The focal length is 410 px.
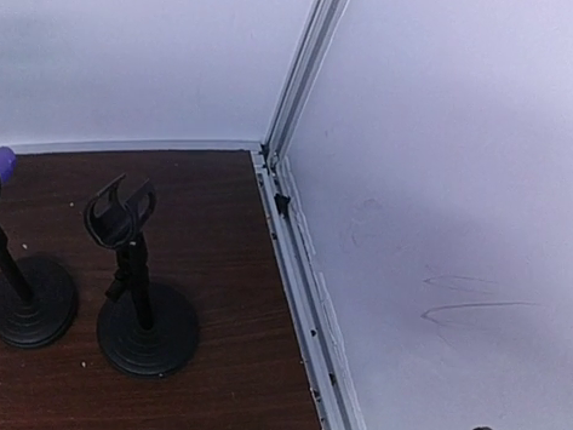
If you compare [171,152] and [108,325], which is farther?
[171,152]

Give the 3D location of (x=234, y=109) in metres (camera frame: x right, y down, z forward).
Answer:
(-0.081, -0.162, 0.619)

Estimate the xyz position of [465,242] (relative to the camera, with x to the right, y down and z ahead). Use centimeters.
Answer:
(14.6, 2.2, 31.3)

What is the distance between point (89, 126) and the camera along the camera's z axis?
567 mm

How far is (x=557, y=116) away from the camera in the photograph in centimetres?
22.5

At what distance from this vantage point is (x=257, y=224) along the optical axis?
56.4cm

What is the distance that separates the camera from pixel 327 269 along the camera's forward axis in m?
0.552

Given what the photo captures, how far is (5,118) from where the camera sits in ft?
1.654

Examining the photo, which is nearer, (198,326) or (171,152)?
(198,326)

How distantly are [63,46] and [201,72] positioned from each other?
0.197 meters

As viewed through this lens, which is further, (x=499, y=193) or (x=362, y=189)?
(x=362, y=189)

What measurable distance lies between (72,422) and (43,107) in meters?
0.424

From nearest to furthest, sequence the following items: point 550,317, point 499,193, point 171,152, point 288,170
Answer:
point 550,317
point 499,193
point 171,152
point 288,170

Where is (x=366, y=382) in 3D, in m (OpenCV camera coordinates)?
(0.095, 0.200, 0.459)

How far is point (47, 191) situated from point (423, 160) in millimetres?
475

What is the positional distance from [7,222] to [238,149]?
361mm

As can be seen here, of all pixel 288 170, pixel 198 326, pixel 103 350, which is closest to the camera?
pixel 103 350

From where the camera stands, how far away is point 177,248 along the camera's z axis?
0.507 m

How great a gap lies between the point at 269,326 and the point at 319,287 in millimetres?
116

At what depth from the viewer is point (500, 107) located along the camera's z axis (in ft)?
0.893

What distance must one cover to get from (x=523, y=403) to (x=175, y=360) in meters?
0.335

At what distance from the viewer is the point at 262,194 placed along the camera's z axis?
619 millimetres

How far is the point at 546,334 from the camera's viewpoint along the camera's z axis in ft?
0.765
